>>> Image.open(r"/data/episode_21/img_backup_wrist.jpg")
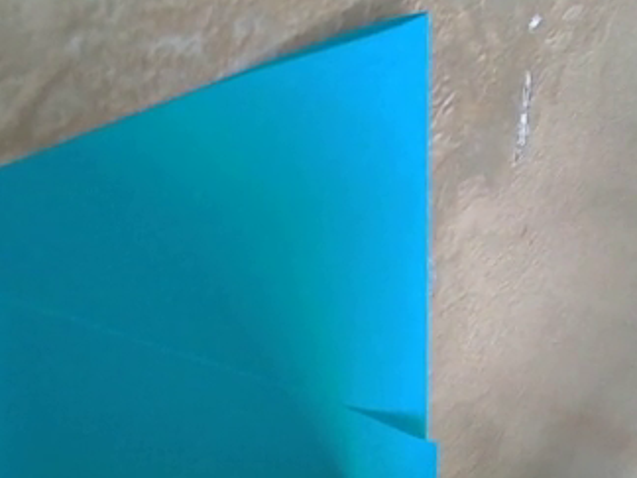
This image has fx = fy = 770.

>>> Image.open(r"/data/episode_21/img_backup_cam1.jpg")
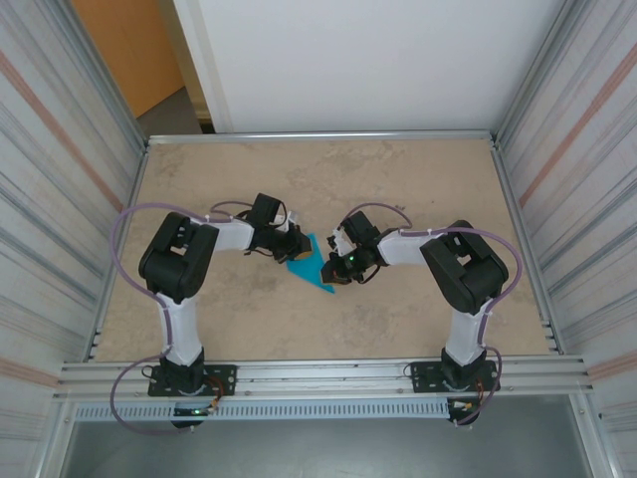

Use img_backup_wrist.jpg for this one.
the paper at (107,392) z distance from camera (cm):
6
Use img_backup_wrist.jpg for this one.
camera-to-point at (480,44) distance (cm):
9
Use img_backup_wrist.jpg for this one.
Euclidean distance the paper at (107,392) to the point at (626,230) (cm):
11
